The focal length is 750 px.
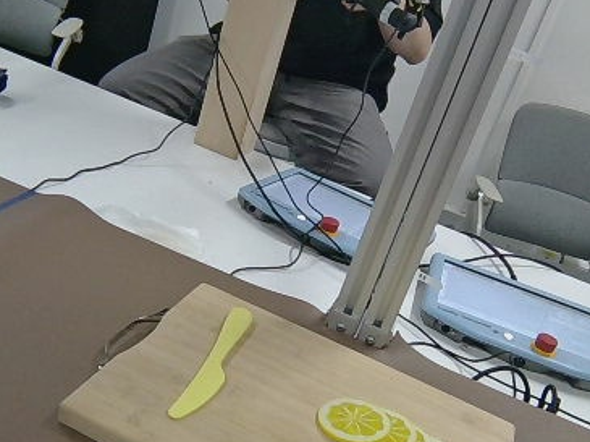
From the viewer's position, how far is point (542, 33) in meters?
2.416

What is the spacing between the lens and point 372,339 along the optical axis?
2.447 ft

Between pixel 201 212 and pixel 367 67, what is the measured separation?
71.7cm

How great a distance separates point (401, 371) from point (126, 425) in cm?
29.3

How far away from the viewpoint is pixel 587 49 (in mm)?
2396

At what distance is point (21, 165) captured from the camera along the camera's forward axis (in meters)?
1.146

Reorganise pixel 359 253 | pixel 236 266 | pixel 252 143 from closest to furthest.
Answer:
pixel 359 253 → pixel 236 266 → pixel 252 143

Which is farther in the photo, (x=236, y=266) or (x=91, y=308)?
(x=236, y=266)

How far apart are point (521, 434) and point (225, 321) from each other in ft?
0.985

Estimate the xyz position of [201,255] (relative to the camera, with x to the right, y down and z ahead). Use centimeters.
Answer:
(-13.0, 4.7, 103.7)

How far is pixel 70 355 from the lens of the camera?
615 mm

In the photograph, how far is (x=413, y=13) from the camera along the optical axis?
134.2 cm

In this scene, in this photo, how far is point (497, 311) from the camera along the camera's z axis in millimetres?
1104

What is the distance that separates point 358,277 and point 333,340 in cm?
6.7

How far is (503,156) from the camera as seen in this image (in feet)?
7.701

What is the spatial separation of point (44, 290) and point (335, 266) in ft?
1.780

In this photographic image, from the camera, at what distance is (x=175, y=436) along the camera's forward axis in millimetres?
539

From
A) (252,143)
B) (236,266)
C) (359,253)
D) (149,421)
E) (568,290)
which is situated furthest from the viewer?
(252,143)

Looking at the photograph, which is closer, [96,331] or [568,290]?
[96,331]

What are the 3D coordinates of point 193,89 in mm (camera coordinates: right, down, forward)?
(-223, -287, 1653)

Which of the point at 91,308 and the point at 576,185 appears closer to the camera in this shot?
the point at 91,308

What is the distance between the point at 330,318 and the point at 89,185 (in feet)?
1.809

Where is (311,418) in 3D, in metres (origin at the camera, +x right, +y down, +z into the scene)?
(0.013, 0.161, 0.604)
